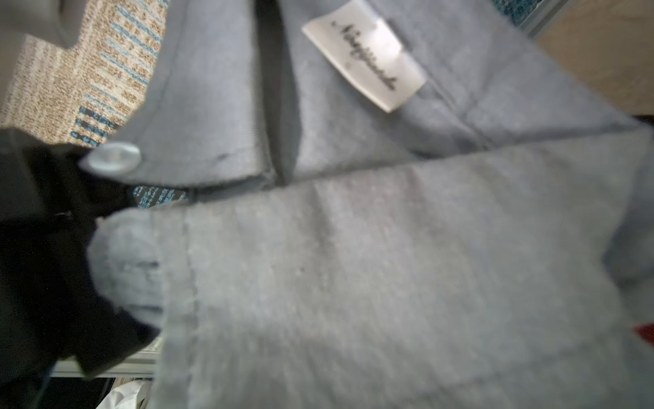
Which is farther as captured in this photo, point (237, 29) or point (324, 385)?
point (237, 29)

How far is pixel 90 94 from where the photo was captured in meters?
0.23

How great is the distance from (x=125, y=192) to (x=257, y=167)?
4.2 cm

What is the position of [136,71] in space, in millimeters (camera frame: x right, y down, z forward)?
(-190, -124, 232)

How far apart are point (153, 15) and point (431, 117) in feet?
0.89

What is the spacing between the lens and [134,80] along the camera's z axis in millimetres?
236

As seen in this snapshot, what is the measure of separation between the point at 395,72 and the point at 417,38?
17 millimetres

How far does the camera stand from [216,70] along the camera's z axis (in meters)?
0.09

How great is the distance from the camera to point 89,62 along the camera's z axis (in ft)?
0.72

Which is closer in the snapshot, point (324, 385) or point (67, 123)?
point (324, 385)

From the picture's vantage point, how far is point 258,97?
8.2cm

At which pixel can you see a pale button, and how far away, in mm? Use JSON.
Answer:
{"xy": [114, 157], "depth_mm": 68}

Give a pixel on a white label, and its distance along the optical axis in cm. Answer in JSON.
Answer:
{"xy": [364, 56], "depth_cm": 8.7}

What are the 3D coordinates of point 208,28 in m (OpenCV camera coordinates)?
(-0.047, -0.066, 0.093)

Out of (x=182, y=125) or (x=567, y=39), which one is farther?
(x=567, y=39)

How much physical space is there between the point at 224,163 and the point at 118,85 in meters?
0.26

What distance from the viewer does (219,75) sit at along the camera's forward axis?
0.281 feet

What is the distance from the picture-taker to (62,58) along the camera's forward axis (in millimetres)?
213

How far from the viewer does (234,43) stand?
0.291 ft
